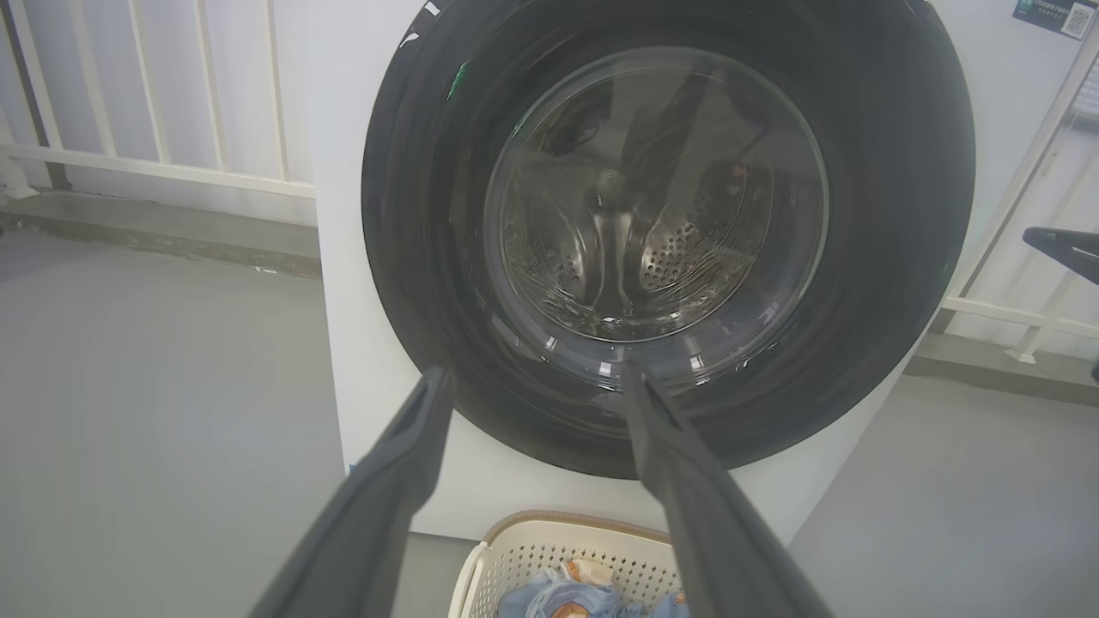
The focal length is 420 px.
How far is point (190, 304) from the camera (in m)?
1.00
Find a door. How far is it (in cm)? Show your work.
Position in the image: (412, 214)
Edges: (366, 239), (963, 239)
Apparent span = 963 - 366 = 597 px
Real span: about 45.9 cm
Distance = focal length * real span / apparent span = 420 * 45.9 / 597 = 32.3 cm
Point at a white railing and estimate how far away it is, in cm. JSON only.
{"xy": [165, 165], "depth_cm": 114.1}
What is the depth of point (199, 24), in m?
0.97
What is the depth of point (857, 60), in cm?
26.8
